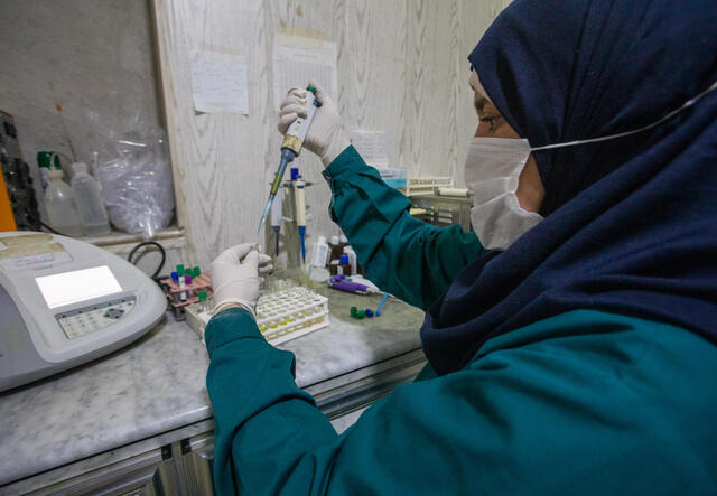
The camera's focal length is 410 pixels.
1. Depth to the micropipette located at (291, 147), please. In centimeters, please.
The micropipette located at (291, 147) sits about 69.9 cm away.
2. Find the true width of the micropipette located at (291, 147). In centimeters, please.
I'd estimate 3.6 cm.
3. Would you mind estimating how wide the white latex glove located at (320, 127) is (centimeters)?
Roughly 11.2 cm.
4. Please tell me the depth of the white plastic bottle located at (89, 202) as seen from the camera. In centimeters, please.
Its depth is about 81.4 cm.
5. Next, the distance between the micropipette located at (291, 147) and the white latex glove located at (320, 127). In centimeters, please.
Around 8.2 cm.
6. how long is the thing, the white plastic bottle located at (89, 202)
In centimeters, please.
Probably 15.3 cm.
